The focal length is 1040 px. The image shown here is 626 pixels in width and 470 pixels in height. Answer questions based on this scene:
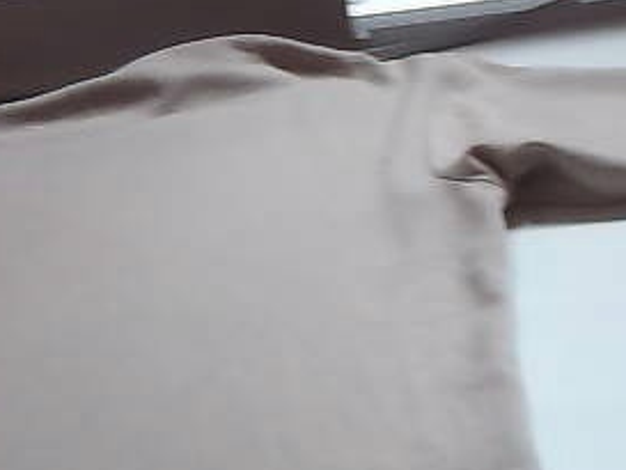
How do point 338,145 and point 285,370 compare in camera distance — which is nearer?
point 285,370

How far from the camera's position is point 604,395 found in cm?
34.9

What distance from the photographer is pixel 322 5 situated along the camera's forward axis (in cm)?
74.6

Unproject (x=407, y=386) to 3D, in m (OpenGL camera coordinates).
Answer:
(0.033, -0.054, -0.372)

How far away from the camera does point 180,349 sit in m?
0.418

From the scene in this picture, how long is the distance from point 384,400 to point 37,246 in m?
0.225

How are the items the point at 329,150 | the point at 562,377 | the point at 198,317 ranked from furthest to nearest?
the point at 329,150, the point at 198,317, the point at 562,377

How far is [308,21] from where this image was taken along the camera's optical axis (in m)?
0.749

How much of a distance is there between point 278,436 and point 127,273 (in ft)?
0.503

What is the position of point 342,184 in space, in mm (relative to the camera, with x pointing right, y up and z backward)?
(15, 26, -541)

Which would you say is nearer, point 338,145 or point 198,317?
point 198,317

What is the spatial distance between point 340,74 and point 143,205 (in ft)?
0.643

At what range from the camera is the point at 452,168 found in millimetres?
497

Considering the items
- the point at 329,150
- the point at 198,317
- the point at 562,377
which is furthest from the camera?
the point at 329,150

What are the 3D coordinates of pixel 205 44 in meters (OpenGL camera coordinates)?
(-0.066, 0.119, -0.699)

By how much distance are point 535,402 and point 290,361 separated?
0.322ft

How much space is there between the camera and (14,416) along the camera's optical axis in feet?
1.293

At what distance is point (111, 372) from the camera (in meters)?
0.412

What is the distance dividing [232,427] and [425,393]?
6.9cm

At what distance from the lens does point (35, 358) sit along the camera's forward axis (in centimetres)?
42.9

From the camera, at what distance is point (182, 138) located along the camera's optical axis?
0.627 meters

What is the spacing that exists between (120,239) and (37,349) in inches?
3.75
